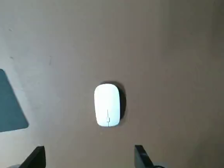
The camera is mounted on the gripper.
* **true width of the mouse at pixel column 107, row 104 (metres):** 0.061
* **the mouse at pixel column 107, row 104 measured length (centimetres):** 11.2
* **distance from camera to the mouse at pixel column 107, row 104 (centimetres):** 36.1
